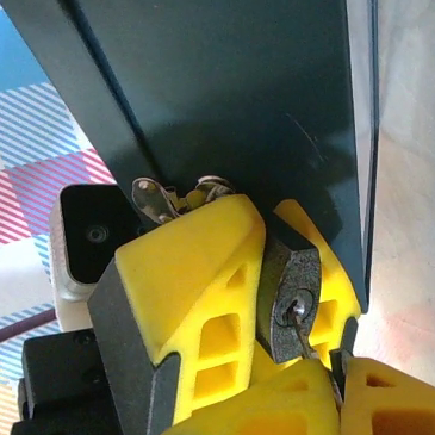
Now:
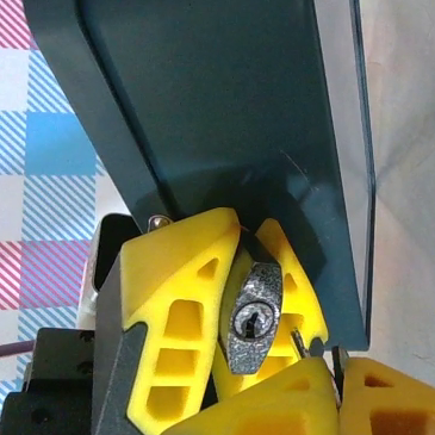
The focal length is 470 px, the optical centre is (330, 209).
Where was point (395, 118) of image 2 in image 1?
out of view
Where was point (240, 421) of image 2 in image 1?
on the gripper
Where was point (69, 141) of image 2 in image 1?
[11, 45]
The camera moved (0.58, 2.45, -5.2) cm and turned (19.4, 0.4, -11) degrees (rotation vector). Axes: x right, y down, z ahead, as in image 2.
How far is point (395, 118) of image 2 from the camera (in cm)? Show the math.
In image 1: out of view, so can't triangulate
Depth by eye ~ 27.0 cm
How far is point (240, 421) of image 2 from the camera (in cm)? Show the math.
In image 1: it moves with the camera, so can't triangulate
Depth by eye ~ 7.0 cm
